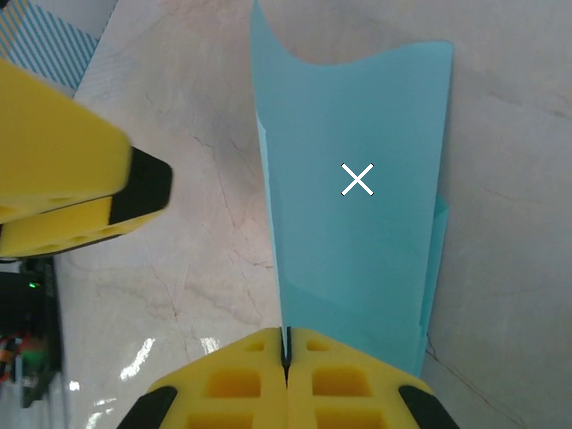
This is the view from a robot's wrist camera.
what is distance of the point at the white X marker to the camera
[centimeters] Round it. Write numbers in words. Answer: fourteen centimetres
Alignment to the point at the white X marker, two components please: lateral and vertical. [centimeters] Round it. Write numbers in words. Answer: three centimetres right, then two centimetres up
